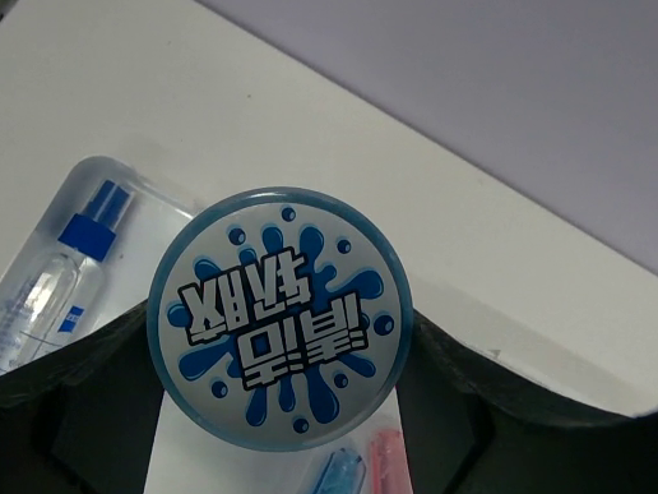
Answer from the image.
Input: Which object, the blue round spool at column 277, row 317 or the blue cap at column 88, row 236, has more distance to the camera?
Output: blue cap
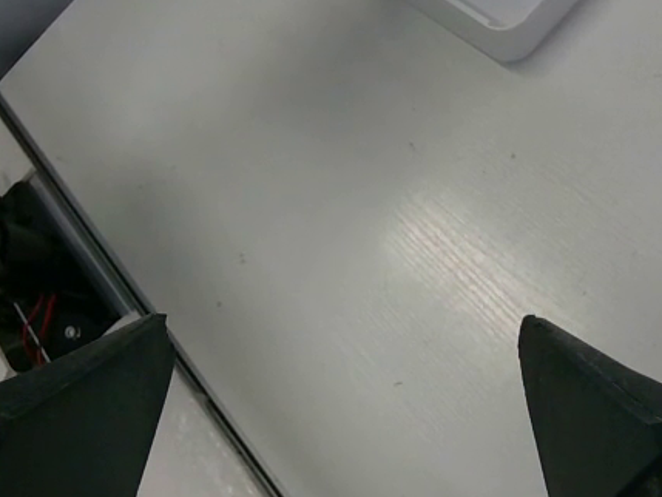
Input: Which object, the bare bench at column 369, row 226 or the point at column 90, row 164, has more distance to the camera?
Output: point at column 90, row 164
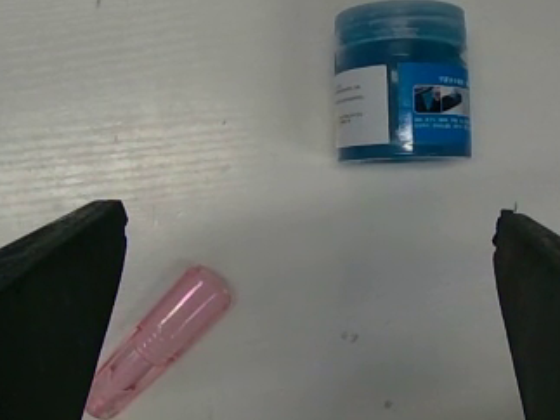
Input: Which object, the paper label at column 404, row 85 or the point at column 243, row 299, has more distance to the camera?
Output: point at column 243, row 299
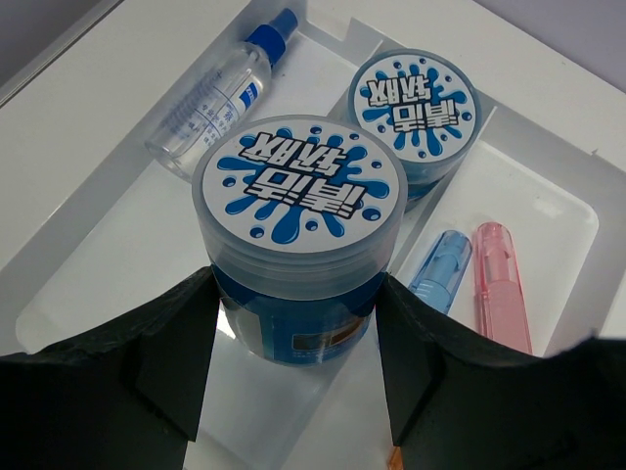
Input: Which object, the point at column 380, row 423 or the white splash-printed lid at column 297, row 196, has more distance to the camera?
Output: point at column 380, row 423
